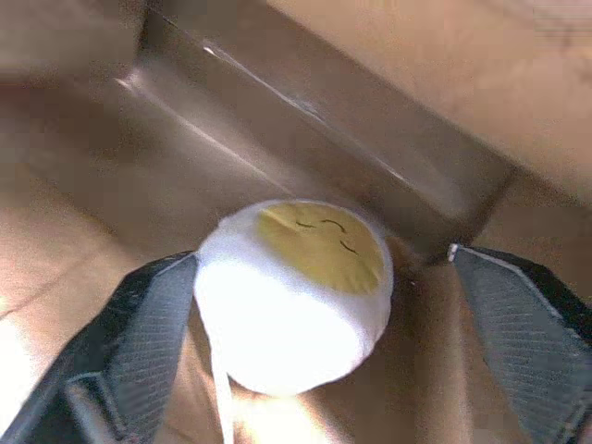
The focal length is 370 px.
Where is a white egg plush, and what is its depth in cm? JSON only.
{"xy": [297, 297], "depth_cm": 9.6}
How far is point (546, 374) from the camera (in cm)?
6.8
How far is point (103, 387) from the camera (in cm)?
6.0
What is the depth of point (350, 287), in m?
0.104
